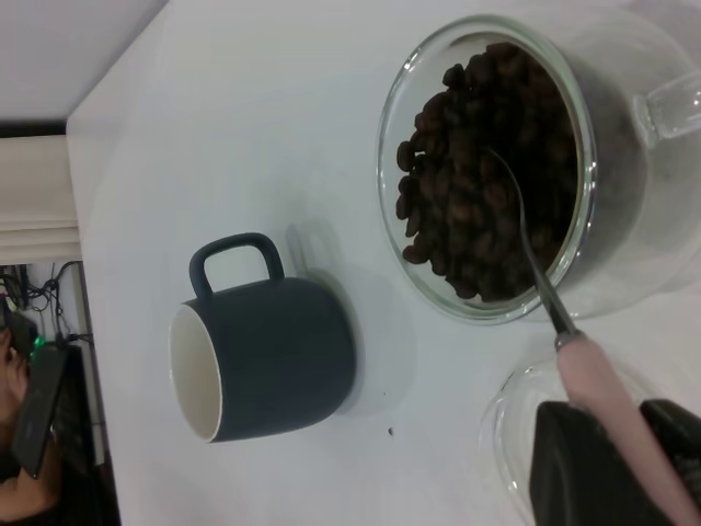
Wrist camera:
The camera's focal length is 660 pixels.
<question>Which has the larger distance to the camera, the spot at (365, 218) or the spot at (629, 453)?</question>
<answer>the spot at (365, 218)</answer>
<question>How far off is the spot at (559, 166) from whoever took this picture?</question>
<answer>18.6 centimetres</answer>
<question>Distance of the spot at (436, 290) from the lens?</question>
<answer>22.4 centimetres</answer>
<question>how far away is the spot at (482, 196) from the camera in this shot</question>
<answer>20.2 centimetres</answer>
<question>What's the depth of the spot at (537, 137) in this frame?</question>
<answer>19.1 centimetres</answer>
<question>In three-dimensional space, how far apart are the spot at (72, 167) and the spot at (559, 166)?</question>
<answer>81.9 centimetres</answer>
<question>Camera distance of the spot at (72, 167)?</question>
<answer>88.3 centimetres</answer>
